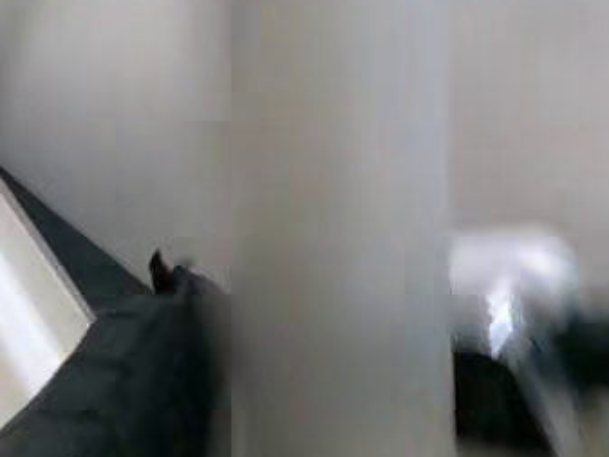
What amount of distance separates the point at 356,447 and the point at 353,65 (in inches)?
1.67

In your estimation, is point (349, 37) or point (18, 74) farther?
point (18, 74)

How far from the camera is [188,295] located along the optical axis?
0.293 feet

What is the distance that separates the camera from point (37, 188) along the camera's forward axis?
0.534 meters

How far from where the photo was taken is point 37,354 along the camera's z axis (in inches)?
14.50

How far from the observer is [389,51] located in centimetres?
8.3

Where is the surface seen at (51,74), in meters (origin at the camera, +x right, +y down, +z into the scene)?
(-0.168, -0.104, 0.522)

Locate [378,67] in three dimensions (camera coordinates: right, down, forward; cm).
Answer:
(0.8, -1.8, 8.3)

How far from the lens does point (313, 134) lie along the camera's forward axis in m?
0.083

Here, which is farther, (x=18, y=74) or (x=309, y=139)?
(x=18, y=74)

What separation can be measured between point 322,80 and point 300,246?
0.062ft

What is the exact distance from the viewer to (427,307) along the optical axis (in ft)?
0.284

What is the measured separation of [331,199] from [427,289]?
0.051 feet

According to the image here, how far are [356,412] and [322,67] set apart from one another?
39mm

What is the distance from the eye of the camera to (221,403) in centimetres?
8.9

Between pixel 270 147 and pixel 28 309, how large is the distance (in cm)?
33.6

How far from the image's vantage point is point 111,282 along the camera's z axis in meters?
0.485

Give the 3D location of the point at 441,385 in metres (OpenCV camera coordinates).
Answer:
(0.016, 0.019, 0.087)

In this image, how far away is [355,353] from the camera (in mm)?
83
